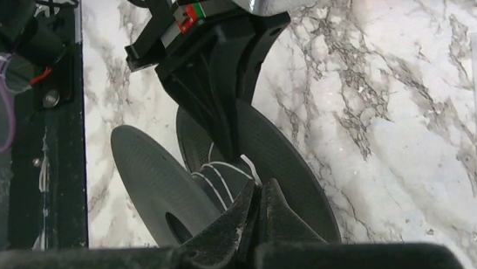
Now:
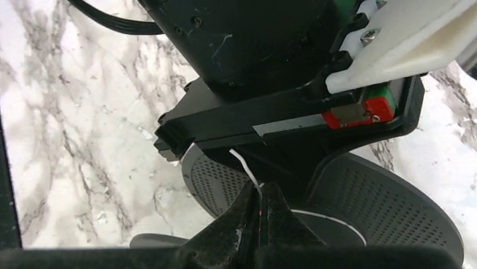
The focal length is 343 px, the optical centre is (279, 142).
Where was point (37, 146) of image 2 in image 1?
[106, 148]
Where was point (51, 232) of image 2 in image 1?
[108, 210]
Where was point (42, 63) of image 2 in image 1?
[115, 91]
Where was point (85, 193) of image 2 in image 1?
hidden
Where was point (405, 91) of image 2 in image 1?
moved
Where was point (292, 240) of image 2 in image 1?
on the gripper
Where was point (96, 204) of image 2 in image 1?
hidden
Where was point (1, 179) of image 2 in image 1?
[79, 172]
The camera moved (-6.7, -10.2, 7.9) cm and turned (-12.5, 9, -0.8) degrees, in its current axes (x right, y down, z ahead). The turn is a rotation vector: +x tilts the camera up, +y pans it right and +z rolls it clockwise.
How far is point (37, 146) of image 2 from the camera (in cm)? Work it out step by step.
Match in image 1: (106, 148)
Lens distortion: small
With the camera's turn undone = (106, 148) rotated by (12.5, -9, 0.8) degrees = (27, 66)
Parallax in y = 66 - 146 = -80 px
Pixels from centre = 66 - 142 = -76 px
Depth = (focal length * move down - pixels from centre * move ahead) / parallax = (343 * (-10.2) - (-76) * 7.9) / (-80) = (-3498.6 - (-600.4)) / (-80) = -2898.2 / (-80) = 36.2 cm
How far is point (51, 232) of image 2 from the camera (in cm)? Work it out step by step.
Match in image 1: (108, 210)
Lens distortion: small
With the camera's turn undone = (108, 210) rotated by (12.5, -9, 0.8) degrees = (38, 134)
Parallax in y = 134 - 232 = -98 px
Pixels from centre = 134 - 142 = -8 px
Depth = (focal length * move down - pixels from centre * move ahead) / parallax = (343 * (-10.2) - (-8) * 7.9) / (-98) = (-3498.6 - (-63.2)) / (-98) = -3435.4 / (-98) = 35.1 cm
